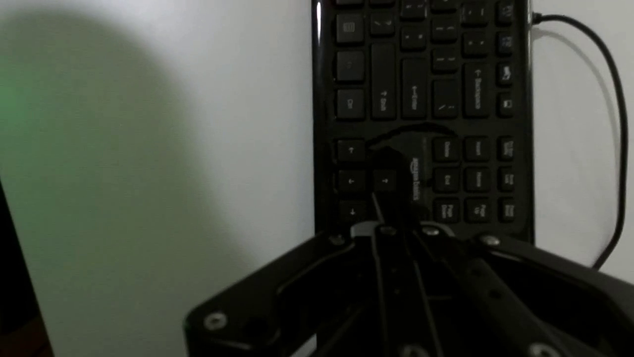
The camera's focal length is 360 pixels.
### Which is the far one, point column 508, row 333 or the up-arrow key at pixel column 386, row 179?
the up-arrow key at pixel column 386, row 179

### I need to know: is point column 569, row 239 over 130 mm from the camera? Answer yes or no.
yes

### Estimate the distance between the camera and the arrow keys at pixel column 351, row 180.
225 mm

